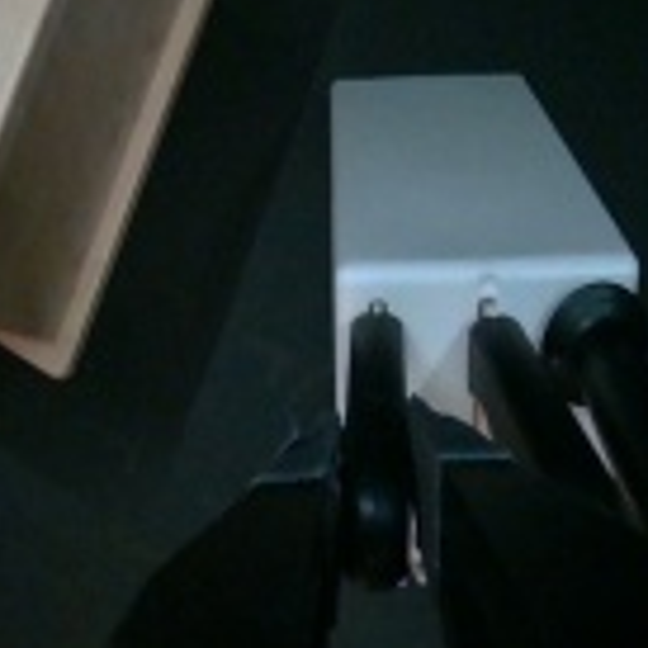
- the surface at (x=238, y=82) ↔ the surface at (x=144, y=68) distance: 4.1 centimeters.
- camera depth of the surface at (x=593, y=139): 30.9 centimeters.
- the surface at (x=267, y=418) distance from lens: 30.4 centimeters.
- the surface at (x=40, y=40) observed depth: 20.6 centimeters.
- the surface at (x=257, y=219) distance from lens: 31.2 centimeters.
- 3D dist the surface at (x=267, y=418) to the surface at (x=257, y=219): 6.2 centimeters.
